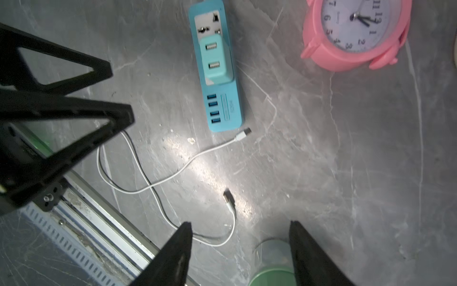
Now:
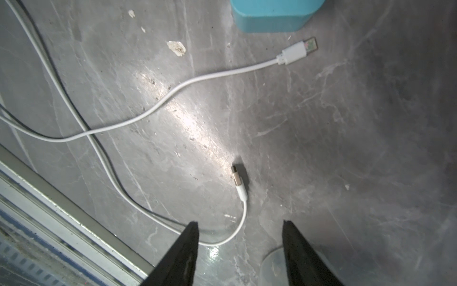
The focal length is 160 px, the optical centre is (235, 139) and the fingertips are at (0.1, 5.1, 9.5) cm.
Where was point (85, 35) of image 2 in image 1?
[152, 141]
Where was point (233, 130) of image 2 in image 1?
[221, 173]
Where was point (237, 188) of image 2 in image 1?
[227, 205]
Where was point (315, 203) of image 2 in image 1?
[273, 208]
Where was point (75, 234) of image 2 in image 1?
[137, 252]
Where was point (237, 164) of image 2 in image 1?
[226, 191]
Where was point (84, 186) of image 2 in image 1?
[145, 218]
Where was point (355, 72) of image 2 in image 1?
[271, 138]
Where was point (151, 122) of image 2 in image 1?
[181, 176]
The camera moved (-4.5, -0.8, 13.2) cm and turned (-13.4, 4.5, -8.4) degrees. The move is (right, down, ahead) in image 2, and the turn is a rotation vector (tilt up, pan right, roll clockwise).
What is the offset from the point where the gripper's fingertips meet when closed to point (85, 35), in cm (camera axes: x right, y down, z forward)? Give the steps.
Same point in image 1: (152, 141)
Lens distortion: small, but non-square pixels can throw off triangulation
Depth by eye ≈ 11.8 cm
Right of the camera ≈ -11.1 cm
Down from the camera ≈ -7.2 cm
From the fingertips = (right, down, depth) - fingertips = (-11.1, -7.2, 11.8) - (0.1, 5.1, 9.5) = (-11.2, -12.3, 2.3) cm
Would the fingertips close on that exact spot? no
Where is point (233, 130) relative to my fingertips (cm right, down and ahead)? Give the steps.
Same point in image 1: (221, 173)
Lens distortion: small
Without the rotation = (221, 173) rotated by (13.4, -4.5, 8.4) degrees = (207, 132)
Parallax in x = 207 - 233 = -26 px
Pixels from centre = 207 - 235 = -28 px
Depth = (focal length · move right - pixels from centre · move ahead) / parallax = (160 · (-4.5) - (-28) · 13.2) / (-26) = (-720 - (-369.6)) / (-26) = -350.4 / (-26) = 13.5 cm
Right of the camera = (x - centre x) · depth / focal length = (233 - 235) · 13.5 / 160 = -0.2 cm
Down from the camera = (y - centre y) · depth / focal length = (130 - 139) · 13.5 / 160 = -0.8 cm
From the fingertips = (right, down, depth) - fingertips = (-0.2, -0.8, 13.5) - (0.1, 5.1, 9.5) = (-0.3, -5.9, 4.0) cm
Would the fingertips close on that exact spot? no
